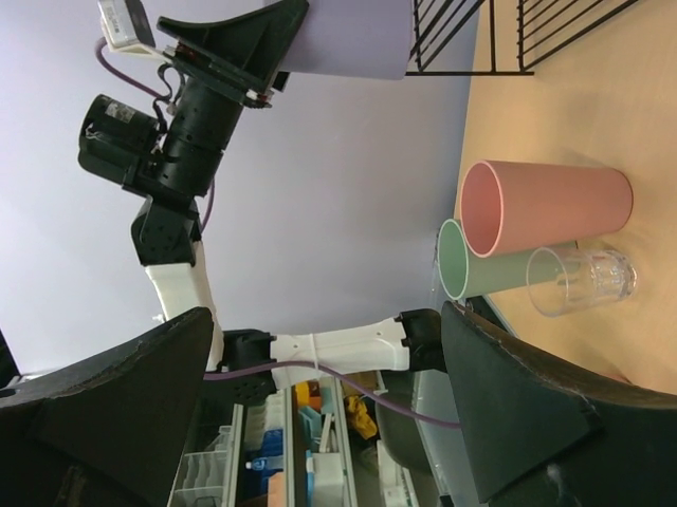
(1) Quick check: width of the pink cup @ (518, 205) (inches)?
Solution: 2.7
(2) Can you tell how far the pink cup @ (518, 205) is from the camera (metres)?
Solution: 0.330
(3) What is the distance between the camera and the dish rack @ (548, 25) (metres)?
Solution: 0.448
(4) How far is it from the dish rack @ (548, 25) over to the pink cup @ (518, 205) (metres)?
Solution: 0.255
